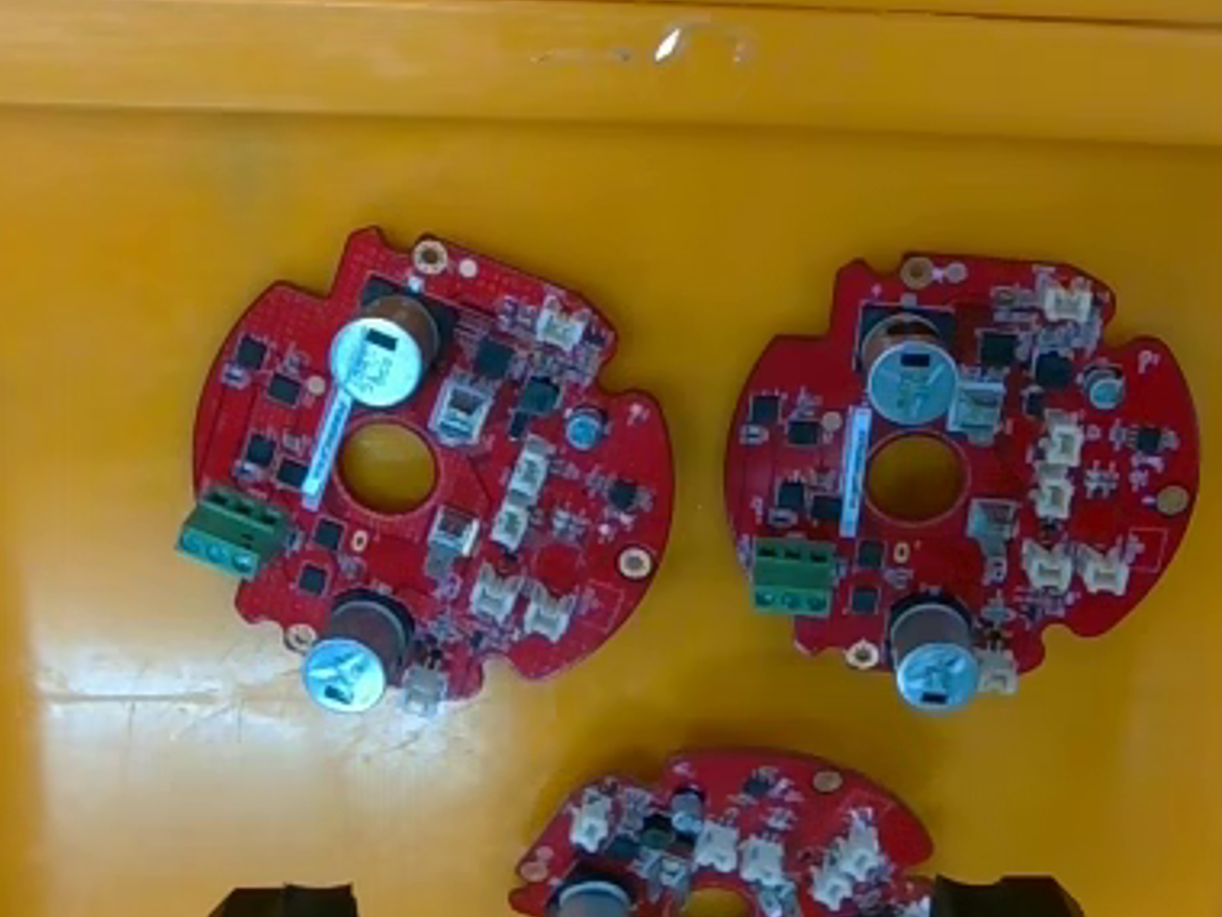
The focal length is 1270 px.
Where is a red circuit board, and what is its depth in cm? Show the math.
Location: (596, 532)
Edges: (210, 379), (661, 551)
Size in the image = sqrt((661 - 210)^2 + (551 - 379)^2) = 483 px
Physical size ≈ 9.0 cm
Depth = focal length * physical size / size in the image = 1270 * 9.0 / 483 = 23.7 cm
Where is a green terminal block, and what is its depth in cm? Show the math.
Location: (226, 532)
Edges: (190, 515), (280, 550)
Size in the image = sqrt((280 - 190)^2 + (550 - 515)^2) = 97 px
Physical size ≈ 1.7 cm
Depth = focal length * physical size / size in the image = 1270 * 1.7 / 97 = 22.3 cm
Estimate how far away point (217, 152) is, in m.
0.222
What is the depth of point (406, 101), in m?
0.158
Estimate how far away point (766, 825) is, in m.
0.269
